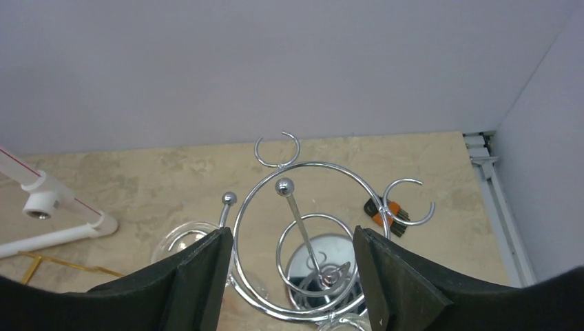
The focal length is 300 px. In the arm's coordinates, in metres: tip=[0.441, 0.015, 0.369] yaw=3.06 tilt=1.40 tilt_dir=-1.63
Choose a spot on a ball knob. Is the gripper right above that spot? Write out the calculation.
Ball knob: at (284, 184)
Where the gripper would land: (335, 318)
Error right in the image ~ -0.014 m
Error up in the image ~ 0.047 m
Image right, in the arm's axes = (cos(yaw), sin(yaw)) = (cos(3.06), sin(3.06)) = (-0.997, 0.082)
Image up, in the arm's axes = (-sin(yaw), cos(yaw)) = (-0.082, -0.997)
Move = error right * image right + error up * image up = -0.014 * (-0.997, 0.082) + 0.047 * (-0.082, -0.997) = (0.010, -0.048) m
Target = tip + move = (0.441, 0.015) + (0.010, -0.048) = (0.451, -0.033) m
Distance to move = sqrt(0.010**2 + (-0.048)**2) = 0.049 m
Lined up (within 0.02 m)? 0.049 >= 0.02, so no
